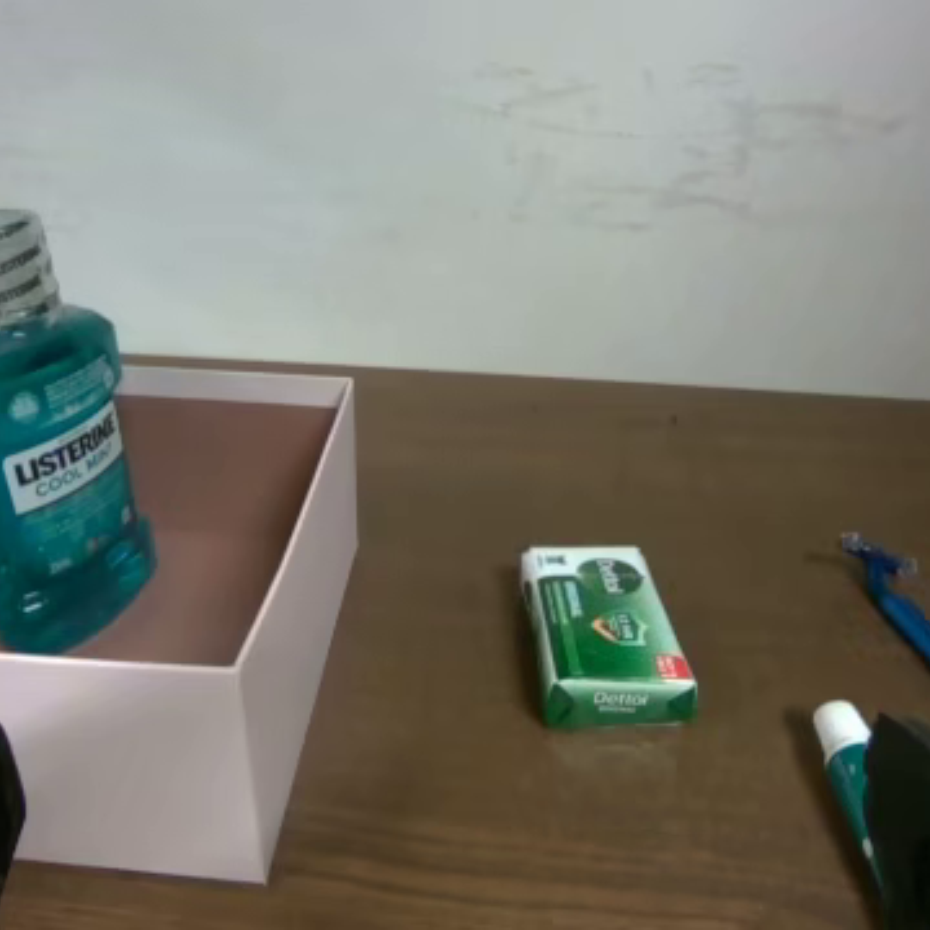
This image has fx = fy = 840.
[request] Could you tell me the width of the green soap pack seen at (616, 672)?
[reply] Looks like 5.5 centimeters.
